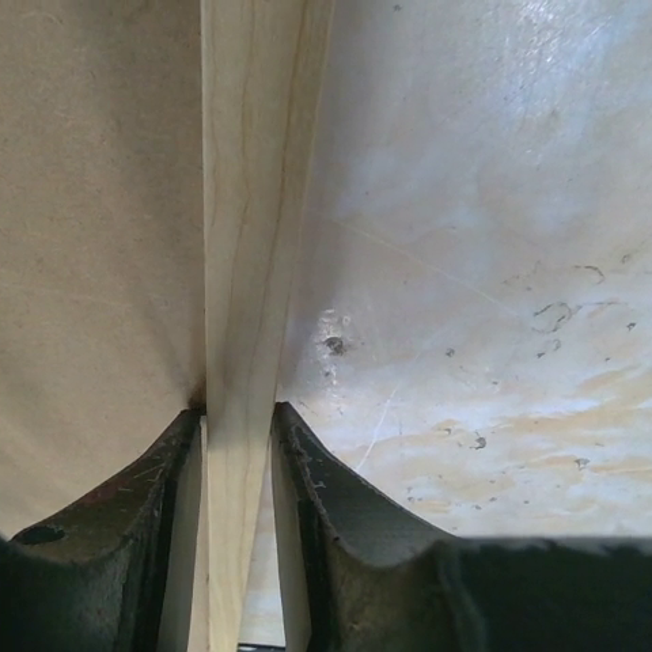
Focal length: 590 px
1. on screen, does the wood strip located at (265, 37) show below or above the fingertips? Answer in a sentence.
The wood strip located at (265, 37) appears above the fingertips in the image.
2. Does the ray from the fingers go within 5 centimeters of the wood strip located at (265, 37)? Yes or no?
No.
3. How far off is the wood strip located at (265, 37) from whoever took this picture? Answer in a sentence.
It's about 8.4 centimeters away.
